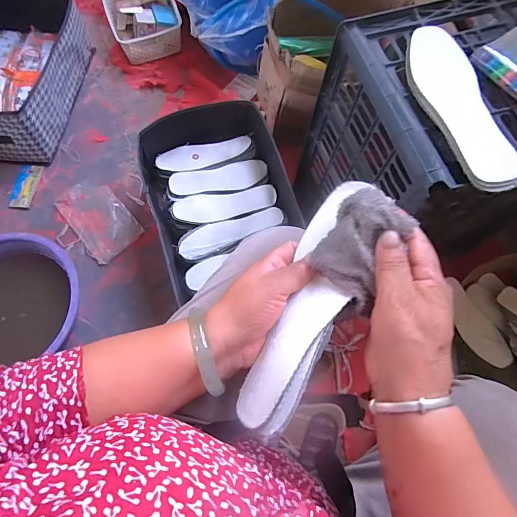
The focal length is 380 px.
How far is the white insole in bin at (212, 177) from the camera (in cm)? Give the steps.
Endpoints: (168, 189), (267, 171)
Real size ~ 22.9 cm
Size in the image = sqrt((267 - 168)**2 + (189 - 171)**2) = 101 px
Depth = focal length * real size / size in the image = 380 * 22.9 / 101 = 86.2 cm
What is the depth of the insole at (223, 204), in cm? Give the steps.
Endpoints: (171, 214), (277, 197)
Real size ~ 23.4 cm
Size in the image = sqrt((277 - 171)**2 + (214 - 197)**2) = 107 px
Depth = focal length * real size / size in the image = 380 * 23.4 / 107 = 83.1 cm
